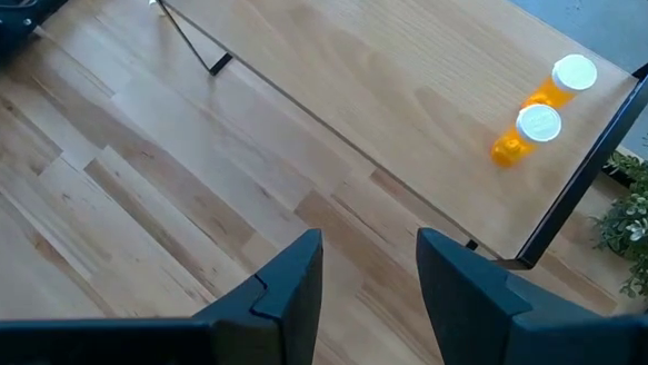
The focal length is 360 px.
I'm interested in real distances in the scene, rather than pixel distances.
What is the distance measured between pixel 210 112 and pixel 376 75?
10.15 inches

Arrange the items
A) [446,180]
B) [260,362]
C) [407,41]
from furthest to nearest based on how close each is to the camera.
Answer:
[407,41] → [446,180] → [260,362]

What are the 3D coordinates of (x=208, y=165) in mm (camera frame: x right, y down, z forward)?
(-146, -22, 464)

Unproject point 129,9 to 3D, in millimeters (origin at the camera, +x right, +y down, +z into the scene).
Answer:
(-283, -252, 533)

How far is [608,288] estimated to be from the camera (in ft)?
1.28

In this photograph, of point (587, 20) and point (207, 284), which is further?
point (587, 20)

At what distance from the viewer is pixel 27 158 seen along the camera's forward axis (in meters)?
0.49

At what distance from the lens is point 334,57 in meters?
0.32

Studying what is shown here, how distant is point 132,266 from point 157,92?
0.23m

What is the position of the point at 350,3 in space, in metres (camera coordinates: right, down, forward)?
(0.025, -0.166, 0.333)

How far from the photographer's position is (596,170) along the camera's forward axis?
24.3cm

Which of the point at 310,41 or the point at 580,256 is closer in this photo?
the point at 310,41

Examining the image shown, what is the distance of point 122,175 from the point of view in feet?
1.54

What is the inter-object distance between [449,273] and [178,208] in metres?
0.43

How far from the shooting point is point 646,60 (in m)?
1.33

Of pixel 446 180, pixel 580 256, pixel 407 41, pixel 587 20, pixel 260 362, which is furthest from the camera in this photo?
pixel 587 20

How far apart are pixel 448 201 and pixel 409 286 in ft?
0.54

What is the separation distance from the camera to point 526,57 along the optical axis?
30.5 centimetres

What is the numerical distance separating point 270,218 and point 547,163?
0.977ft

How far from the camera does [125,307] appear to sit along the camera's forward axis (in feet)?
1.41

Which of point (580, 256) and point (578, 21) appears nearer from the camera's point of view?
point (580, 256)

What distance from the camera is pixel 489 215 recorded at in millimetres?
274

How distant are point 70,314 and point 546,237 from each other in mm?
501
